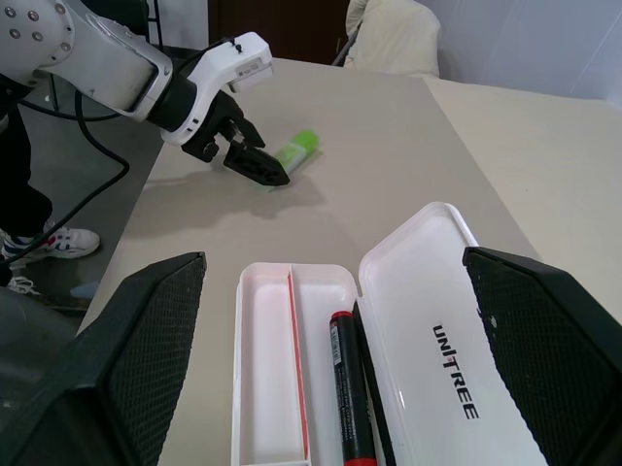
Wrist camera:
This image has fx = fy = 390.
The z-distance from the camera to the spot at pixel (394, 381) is nine inches.
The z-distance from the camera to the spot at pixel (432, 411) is eight inches.
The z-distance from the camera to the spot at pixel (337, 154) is eighteen inches.
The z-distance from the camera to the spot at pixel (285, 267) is eleven inches.
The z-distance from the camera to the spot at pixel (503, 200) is seventeen inches.
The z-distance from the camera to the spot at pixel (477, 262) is four inches.
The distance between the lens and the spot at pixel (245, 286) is eleven inches.
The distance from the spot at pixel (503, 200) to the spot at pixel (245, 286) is twelve inches.
